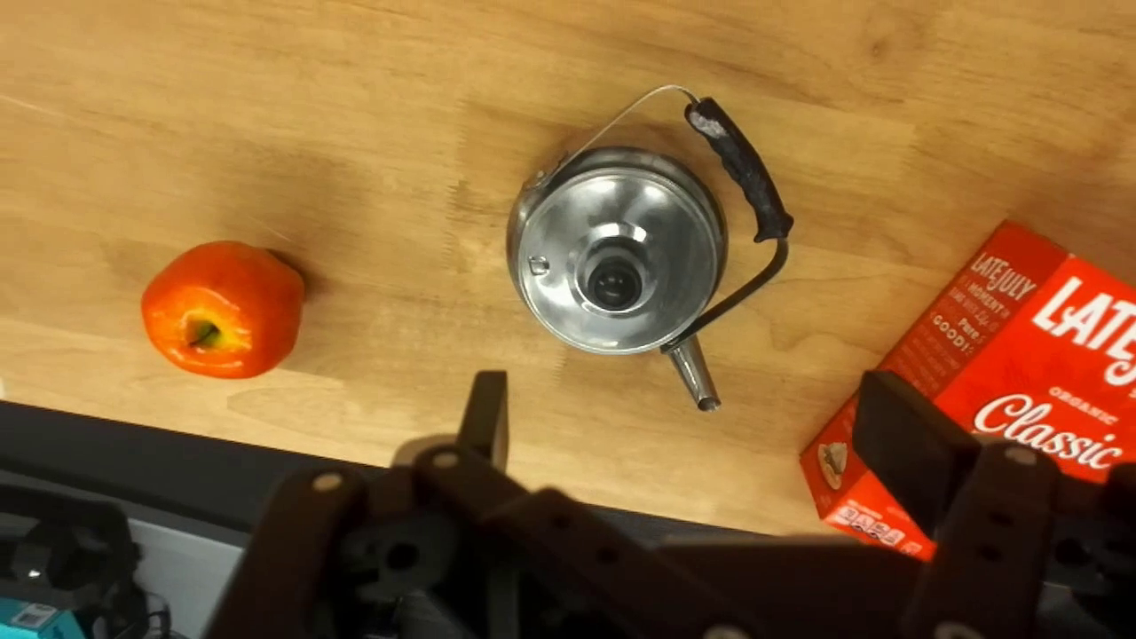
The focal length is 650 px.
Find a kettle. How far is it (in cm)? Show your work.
Pixel: (617, 224)
Opposite edges: (593, 352), (716, 104)
Size in pixels = √((716 - 593)² + (352 - 104)²) = 277 px
Actual size ≈ 13.3 cm
Distance = focal length × actual size / size in pixels = 650 × 13.3 / 277 = 31.2 cm
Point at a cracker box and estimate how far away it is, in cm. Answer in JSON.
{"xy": [1015, 351], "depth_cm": 33.9}
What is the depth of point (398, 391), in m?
0.447
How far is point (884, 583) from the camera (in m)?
0.088
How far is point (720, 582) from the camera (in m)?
0.088
